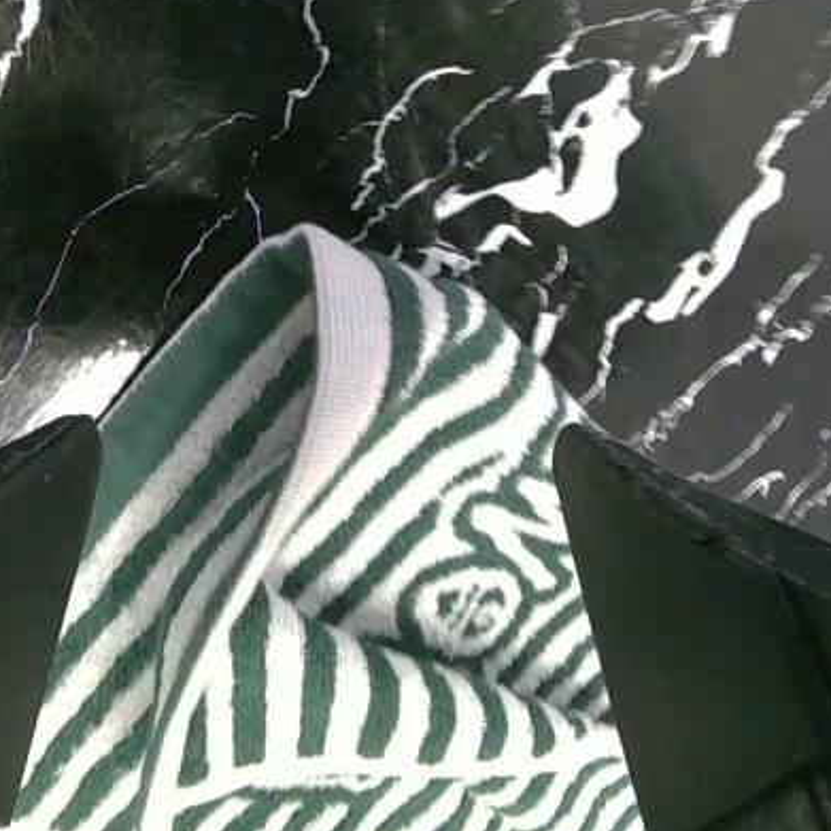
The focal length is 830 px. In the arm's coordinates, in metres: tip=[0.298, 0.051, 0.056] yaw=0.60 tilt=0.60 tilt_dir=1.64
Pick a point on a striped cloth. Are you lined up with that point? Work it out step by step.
Striped cloth: pixel (326, 638)
Going straight down, the gripper lands at: (277, 376)
Gap right in the image ≈ 0.012 m
Gap up in the image ≈ -0.075 m
Image right, in the arm's axes = (cos(yaw), sin(yaw)) = (cos(0.60), sin(0.60)) = (0.825, 0.565)
Image up, in the arm's axes = (-sin(yaw), cos(yaw)) = (-0.565, 0.825)
Move = gap right * image right + gap up * image up = 0.012 * (0.825, 0.565) + (-0.075) * (-0.565, 0.825) = (0.052, -0.055) m
New position = tip + move = (0.298, 0.051) + (0.052, -0.055) = (0.350, -0.004) m
Distance to move = sqrt(0.052^2 + (-0.055)^2) = 0.076 m
Lined up (within 0.02 m)? 0.076 >= 0.02, so no
